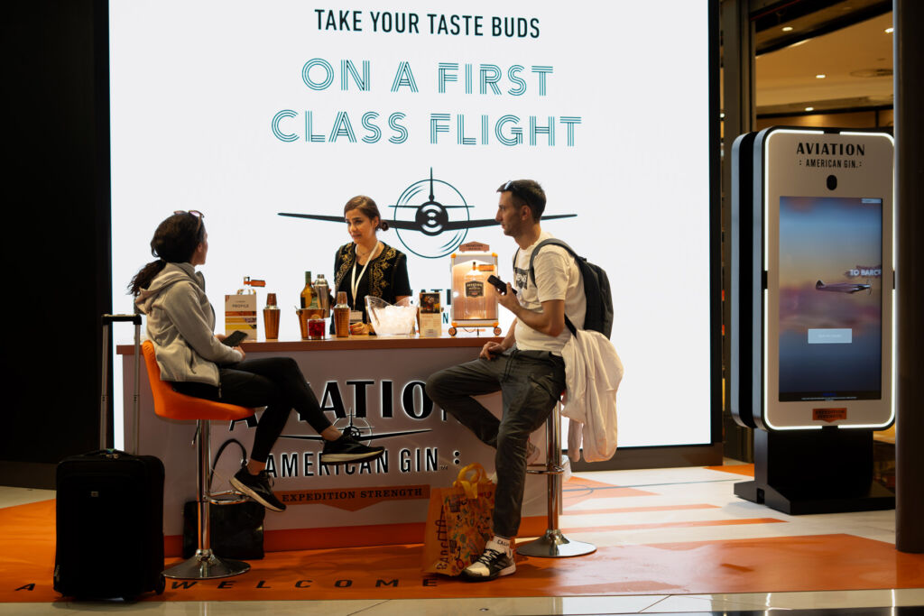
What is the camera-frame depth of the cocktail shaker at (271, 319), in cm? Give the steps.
Edges: (271, 292), (271, 340)
Real size across the line of sight ≈ 22.7 cm
Apparent size = 340 - 292 = 48 px
Focal length ≈ 900 px
Distance = focal length · real size / apparent size = 900 · 22.7 / 48 = 425.6 cm
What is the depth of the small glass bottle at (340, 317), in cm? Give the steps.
Edges: (341, 291), (341, 337)
Real size across the line of sight ≈ 22.0 cm
Apparent size = 337 - 291 = 46 px
Distance = focal length · real size / apparent size = 900 · 22.0 / 46 = 430.4 cm
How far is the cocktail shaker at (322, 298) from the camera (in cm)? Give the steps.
Edges: (320, 274), (327, 317)
Real size across the line of sight ≈ 21.3 cm
Apparent size = √((327 - 320)² + (317 - 274)²) = 44 px
Distance = focal length · real size / apparent size = 900 · 21.3 / 44 = 435.7 cm
